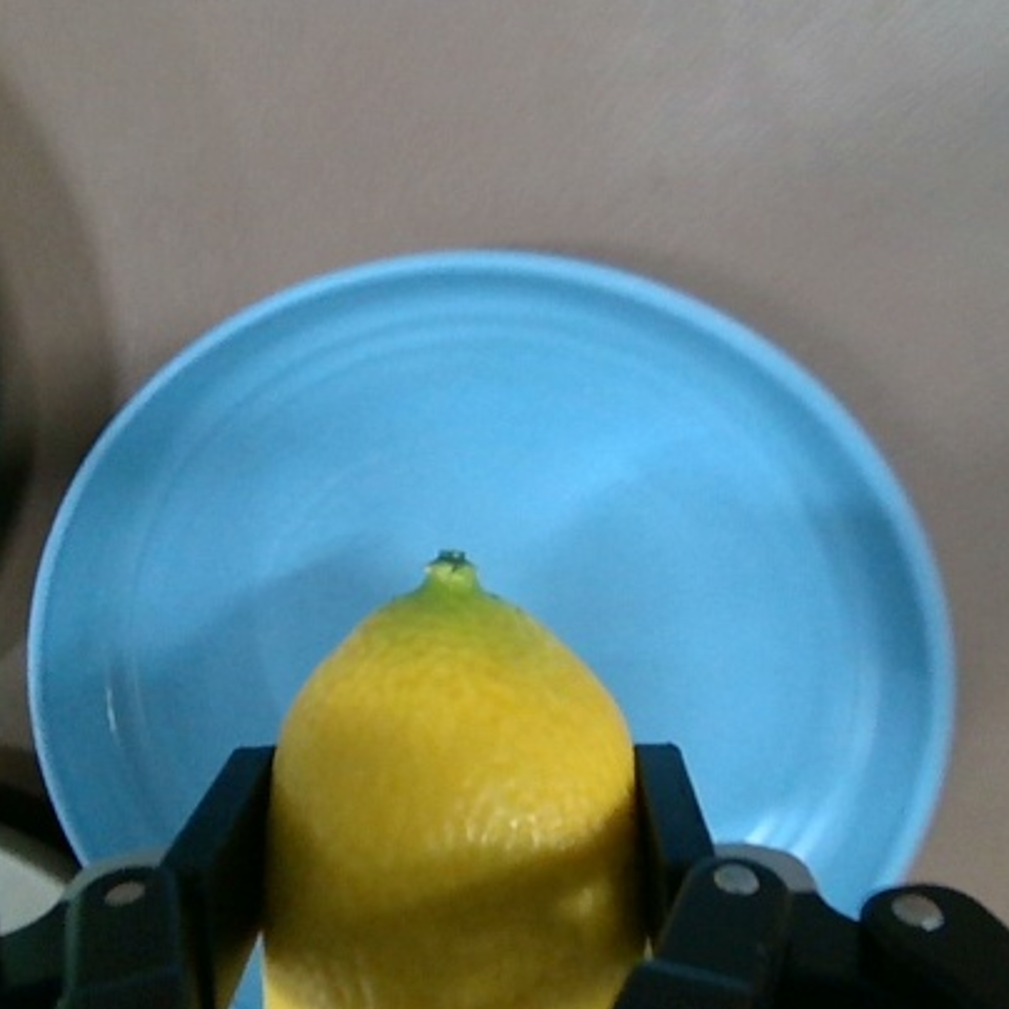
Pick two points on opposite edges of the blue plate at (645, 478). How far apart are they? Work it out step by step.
True span ~ 18.9 cm
Edges: (51, 540), (940, 598)
Span in the image = sqrt((940 - 51)**2 + (598 - 540)**2) = 891 px
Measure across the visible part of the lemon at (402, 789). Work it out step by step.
True span ~ 5.1 cm
Edges: (273, 789), (633, 789)
Span in the image = 633 - 273 = 360 px
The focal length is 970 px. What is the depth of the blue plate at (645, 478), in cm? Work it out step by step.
Distance from the camera = focal length * true span / span in the image = 970 * 18.9 / 891 = 20.6 cm
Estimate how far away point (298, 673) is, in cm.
23.1
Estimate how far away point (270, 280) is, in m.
0.220
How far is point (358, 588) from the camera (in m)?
0.226
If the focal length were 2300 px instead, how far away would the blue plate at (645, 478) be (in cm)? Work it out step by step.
Distance from the camera = focal length * true span / span in the image = 2300 * 18.9 / 891 = 48.8 cm
